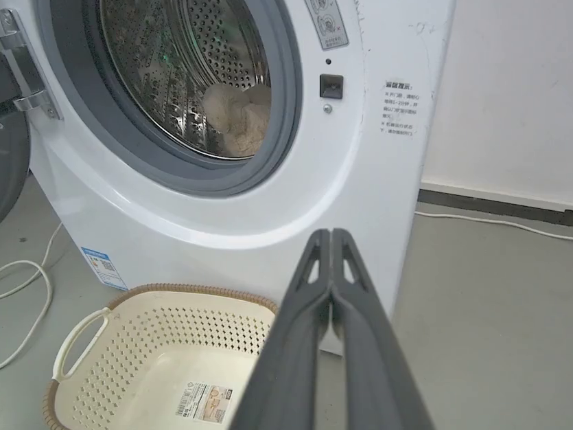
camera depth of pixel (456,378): 54.9 cm
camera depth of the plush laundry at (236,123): 58.4 cm
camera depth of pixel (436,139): 81.4 cm
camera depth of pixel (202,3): 58.3 cm
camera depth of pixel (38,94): 47.3 cm
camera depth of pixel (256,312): 54.4 cm
